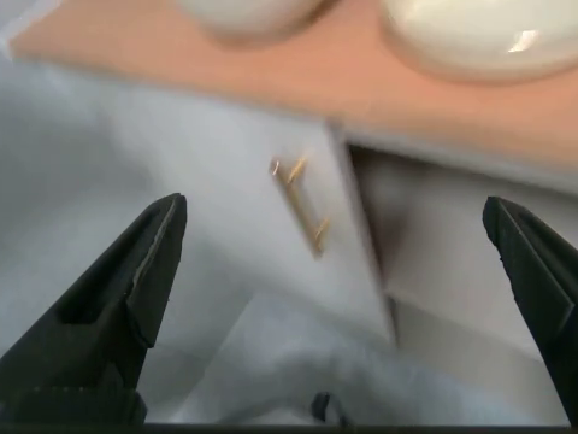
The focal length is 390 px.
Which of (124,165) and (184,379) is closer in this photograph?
(124,165)

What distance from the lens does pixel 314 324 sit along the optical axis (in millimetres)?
978

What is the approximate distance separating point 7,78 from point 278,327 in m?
0.752

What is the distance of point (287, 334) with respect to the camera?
0.988 metres

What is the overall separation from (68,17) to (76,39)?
0.092 metres

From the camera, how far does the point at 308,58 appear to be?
0.262m

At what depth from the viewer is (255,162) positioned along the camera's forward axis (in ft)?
1.224

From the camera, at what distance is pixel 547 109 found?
0.580 feet

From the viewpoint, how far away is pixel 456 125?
7.47 inches

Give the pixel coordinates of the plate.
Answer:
[517, 29]

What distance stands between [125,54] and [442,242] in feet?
1.377

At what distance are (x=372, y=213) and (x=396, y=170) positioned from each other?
0.084 metres

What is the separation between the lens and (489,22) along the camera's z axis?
21.5 cm

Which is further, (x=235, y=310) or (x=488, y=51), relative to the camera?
(x=235, y=310)

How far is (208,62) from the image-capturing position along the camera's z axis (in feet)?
0.998

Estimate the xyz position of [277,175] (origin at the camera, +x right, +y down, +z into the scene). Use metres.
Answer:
(-0.010, -0.036, 0.346)

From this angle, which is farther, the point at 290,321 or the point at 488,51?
the point at 290,321

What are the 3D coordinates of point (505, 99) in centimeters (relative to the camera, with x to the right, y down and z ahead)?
(10.7, -5.8, 18.8)
